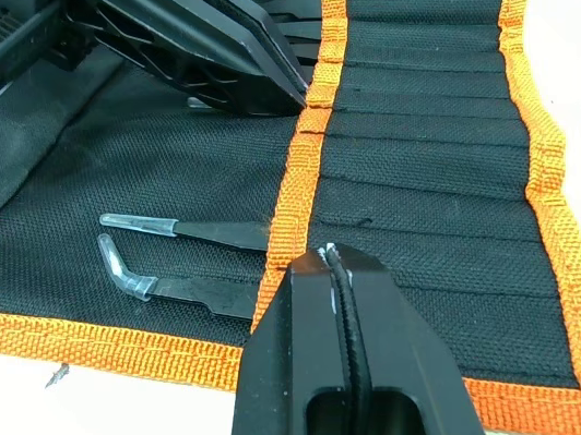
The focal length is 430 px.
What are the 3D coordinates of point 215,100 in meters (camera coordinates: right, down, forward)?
(-0.025, -0.039, 0.145)

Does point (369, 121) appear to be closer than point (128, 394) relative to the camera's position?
No

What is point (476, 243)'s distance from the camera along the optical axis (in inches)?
4.33

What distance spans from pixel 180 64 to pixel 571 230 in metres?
0.123

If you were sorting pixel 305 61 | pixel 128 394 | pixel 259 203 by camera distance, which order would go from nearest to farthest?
1. pixel 128 394
2. pixel 259 203
3. pixel 305 61

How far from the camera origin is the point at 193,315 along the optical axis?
106 mm

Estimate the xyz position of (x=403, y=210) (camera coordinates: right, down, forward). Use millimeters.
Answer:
(31, -2, 119)

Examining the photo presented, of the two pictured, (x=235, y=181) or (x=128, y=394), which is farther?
(x=235, y=181)

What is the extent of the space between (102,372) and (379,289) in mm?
69

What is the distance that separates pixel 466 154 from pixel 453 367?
84 millimetres

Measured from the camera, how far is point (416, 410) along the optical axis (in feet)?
0.179

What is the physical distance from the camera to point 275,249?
0.372 ft

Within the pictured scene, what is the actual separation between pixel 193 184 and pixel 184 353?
2.14 inches

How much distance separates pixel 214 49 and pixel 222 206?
0.163ft

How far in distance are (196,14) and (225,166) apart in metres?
0.046

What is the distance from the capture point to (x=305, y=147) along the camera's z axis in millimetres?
137

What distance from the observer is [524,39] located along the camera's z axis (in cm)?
16.6

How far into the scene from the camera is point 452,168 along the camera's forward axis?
12.6 cm

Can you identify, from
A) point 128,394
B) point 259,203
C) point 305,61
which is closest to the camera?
point 128,394

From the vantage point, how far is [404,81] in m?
0.157

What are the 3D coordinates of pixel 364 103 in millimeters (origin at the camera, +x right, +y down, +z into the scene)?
(26, -40, 149)

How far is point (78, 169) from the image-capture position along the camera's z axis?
14.2 centimetres

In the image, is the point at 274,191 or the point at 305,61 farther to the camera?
the point at 305,61
